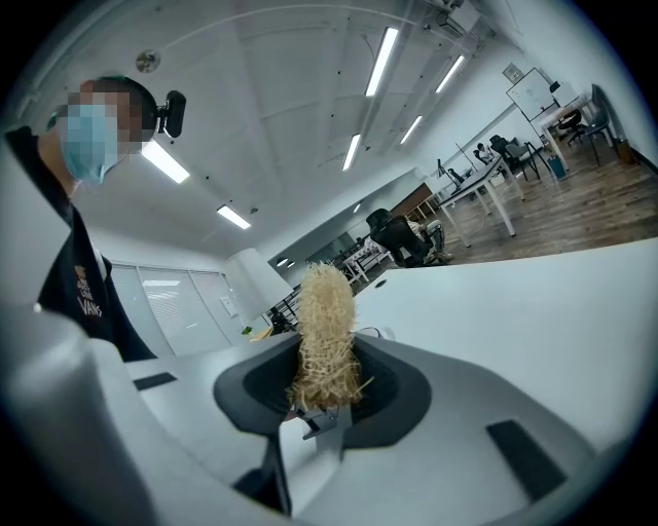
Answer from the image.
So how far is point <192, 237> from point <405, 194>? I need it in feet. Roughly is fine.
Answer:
roughly 24 ft
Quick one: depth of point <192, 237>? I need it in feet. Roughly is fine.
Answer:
roughly 10 ft
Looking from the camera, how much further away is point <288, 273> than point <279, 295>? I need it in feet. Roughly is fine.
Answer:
roughly 17 ft
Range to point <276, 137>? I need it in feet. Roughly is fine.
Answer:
roughly 9 ft
